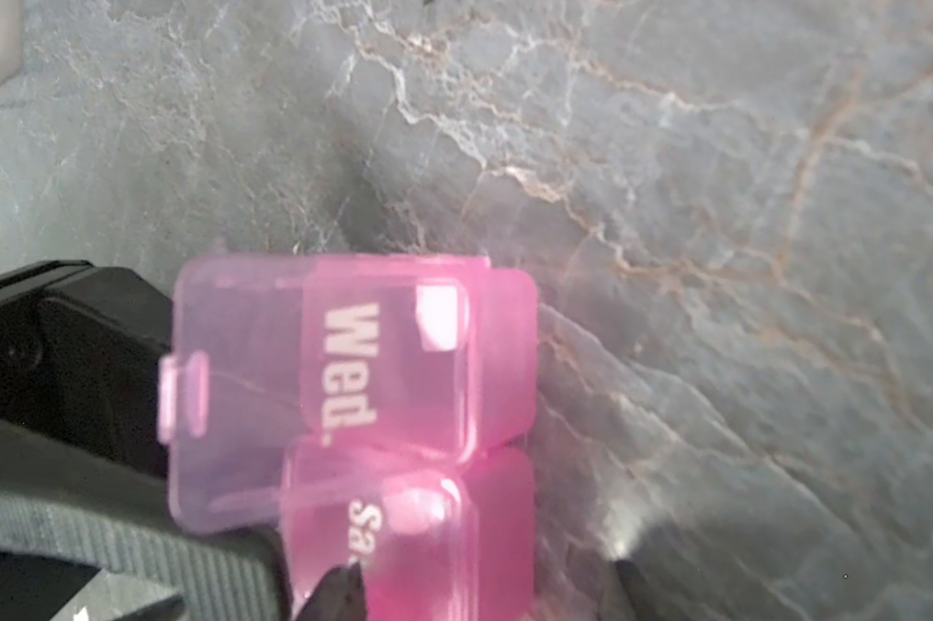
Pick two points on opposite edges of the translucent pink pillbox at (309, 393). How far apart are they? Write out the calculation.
Physical size ~ 5.6 cm
Edges: (160, 393), (535, 395)
Size in pixels = sqrt((535 - 160)**2 + (395 - 393)**2) = 375 px
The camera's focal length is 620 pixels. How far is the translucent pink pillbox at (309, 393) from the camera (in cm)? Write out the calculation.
Distance = focal length * physical size / size in pixels = 620 * 5.6 / 375 = 9.3 cm
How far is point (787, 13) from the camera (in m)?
0.09
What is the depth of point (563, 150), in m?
0.11
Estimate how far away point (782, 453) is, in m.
0.09
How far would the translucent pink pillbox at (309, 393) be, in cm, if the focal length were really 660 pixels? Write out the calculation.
Distance = focal length * physical size / size in pixels = 660 * 5.6 / 375 = 9.9 cm
